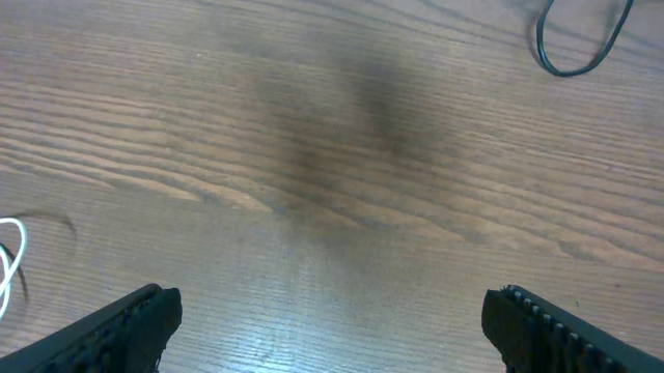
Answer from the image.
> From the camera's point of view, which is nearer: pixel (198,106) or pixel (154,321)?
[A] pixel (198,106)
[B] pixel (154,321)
[B] pixel (154,321)
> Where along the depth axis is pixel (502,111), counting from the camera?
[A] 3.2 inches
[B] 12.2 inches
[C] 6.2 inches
[B] 12.2 inches
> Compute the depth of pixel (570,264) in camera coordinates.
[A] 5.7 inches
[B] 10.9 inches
[B] 10.9 inches
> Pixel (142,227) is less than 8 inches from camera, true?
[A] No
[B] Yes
[A] No
